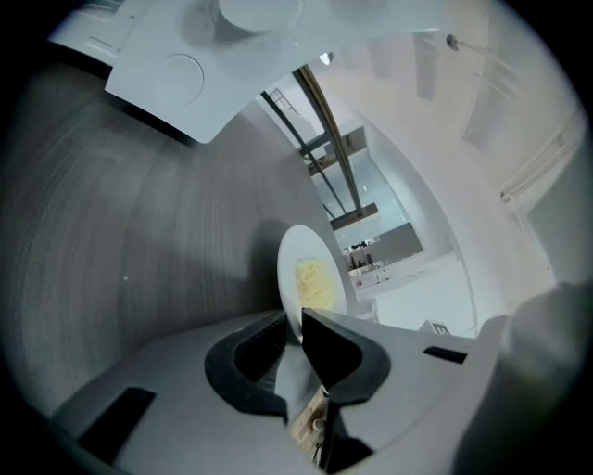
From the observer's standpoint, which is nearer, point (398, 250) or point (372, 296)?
point (372, 296)

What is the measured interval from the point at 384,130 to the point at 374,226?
2.527m

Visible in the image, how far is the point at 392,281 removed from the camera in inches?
87.90

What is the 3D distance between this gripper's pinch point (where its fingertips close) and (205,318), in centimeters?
7.5

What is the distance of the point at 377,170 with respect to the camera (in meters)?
3.912

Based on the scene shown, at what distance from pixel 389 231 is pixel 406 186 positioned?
1320 millimetres

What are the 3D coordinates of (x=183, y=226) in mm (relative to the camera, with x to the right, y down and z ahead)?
(-74, -10, 78)

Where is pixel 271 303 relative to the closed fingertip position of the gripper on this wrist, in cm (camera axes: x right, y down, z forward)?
(-3.0, 0.3, 1.1)

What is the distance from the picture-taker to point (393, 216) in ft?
11.707

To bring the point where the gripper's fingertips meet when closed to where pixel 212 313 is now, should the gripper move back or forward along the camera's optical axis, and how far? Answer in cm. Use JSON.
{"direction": "back", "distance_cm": 3.6}

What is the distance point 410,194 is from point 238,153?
4004 mm

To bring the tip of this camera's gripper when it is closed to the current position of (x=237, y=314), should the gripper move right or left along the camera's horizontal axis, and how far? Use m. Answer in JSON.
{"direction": "left", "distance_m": 0.049}

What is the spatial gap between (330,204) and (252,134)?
14.061 feet

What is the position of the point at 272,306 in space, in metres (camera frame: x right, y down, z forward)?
(-0.021, 0.060, 0.121)

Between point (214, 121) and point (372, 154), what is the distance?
5.180 m

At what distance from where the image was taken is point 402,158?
2.066 metres

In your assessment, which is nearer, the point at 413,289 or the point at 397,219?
the point at 413,289

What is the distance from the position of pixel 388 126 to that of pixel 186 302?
12.256 feet

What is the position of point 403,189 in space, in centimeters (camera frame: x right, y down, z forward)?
(285.3, -137.9, 305.0)

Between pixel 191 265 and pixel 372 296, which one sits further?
pixel 372 296

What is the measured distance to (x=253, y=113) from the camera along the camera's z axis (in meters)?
0.310

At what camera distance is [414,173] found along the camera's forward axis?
1.951m

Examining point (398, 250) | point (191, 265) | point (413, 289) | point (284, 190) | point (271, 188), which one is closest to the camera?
point (191, 265)

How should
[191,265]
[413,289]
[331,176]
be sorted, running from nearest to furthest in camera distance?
1. [191,265]
2. [413,289]
3. [331,176]

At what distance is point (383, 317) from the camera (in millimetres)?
1633

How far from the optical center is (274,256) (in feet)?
0.505

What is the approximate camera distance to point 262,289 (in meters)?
0.119
